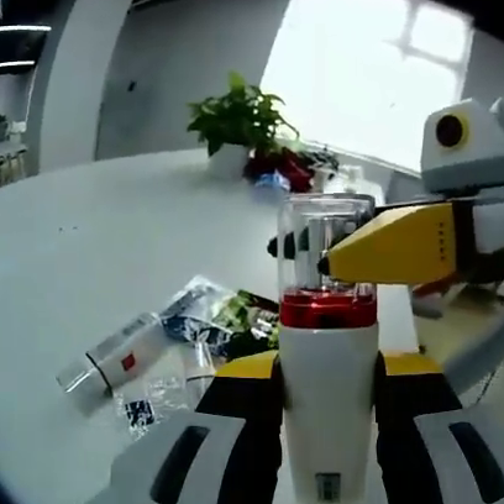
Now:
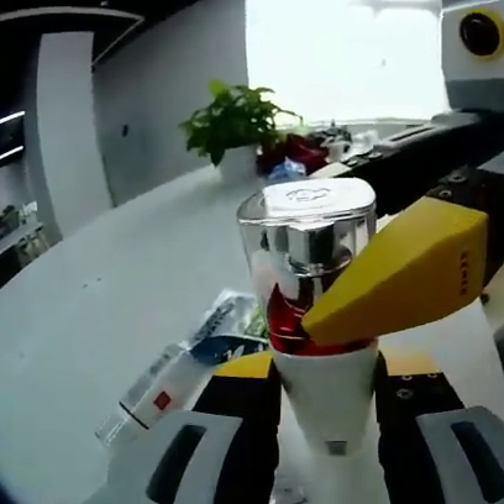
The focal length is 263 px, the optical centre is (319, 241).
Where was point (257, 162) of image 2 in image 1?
[247, 164]
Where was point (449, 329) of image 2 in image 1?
hidden
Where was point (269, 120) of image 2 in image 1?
[271, 128]
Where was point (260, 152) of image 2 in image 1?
[252, 155]
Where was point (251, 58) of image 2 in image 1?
[272, 60]
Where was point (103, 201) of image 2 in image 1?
[88, 148]
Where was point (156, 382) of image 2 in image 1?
[127, 343]
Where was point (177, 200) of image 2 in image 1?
[163, 175]
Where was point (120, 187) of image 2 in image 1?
[107, 140]
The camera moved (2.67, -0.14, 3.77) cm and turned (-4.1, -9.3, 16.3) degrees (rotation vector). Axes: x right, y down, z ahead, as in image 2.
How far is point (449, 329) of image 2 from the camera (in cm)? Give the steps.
Same point in image 1: hidden, so can't triangulate
Estimated depth ≈ 22.6 cm
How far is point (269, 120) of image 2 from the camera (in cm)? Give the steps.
Same point in image 1: (271, 128)
Lens distortion: too large to triangulate
Estimated depth ≈ 82.7 cm
